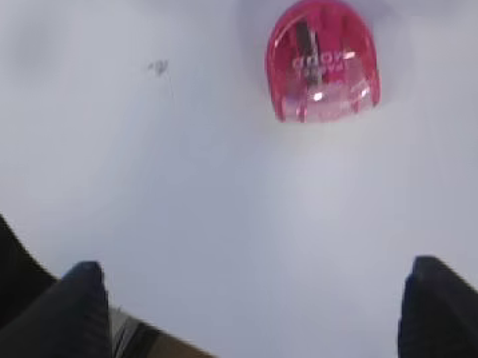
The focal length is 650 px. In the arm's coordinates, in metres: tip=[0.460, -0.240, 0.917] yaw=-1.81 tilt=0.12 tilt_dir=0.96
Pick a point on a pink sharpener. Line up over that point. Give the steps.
Pink sharpener: pixel (321, 60)
Going straight down, the gripper lands at: (279, 99)
Offset right in the image: about 0.013 m
Offset up in the image: about 0.014 m
Image right, in the arm's axes = (cos(yaw), sin(yaw)) = (cos(-1.81), sin(-1.81)) = (-0.237, -0.972)
Image up, in the arm's axes = (-sin(yaw), cos(yaw)) = (0.972, -0.237)
Move = offset right * image right + offset up * image up = 0.013 * (-0.237, -0.972) + 0.014 * (0.972, -0.237) = (0.011, -0.016) m
Target = tip + move = (0.460, -0.240) + (0.011, -0.016) = (0.471, -0.256) m
Distance to move = sqrt(0.011^2 + (-0.016)^2) = 0.019 m
Lined up to begin with (within 0.02 m)? 0.019 < 0.02, so yes
